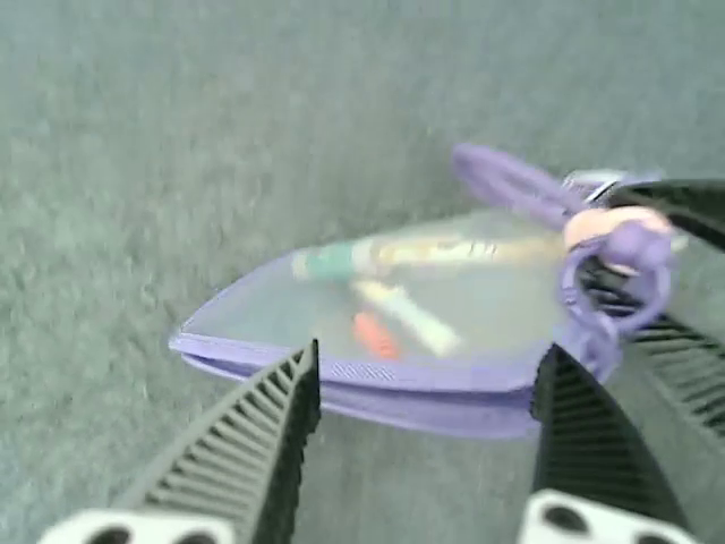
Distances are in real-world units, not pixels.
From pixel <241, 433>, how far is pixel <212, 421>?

0.7 cm

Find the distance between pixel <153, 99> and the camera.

36.0 cm

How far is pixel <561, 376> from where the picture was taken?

11.1 cm

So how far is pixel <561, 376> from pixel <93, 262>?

29.5 cm

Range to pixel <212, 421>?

9.9 cm

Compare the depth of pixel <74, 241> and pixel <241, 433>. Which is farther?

pixel <74, 241>

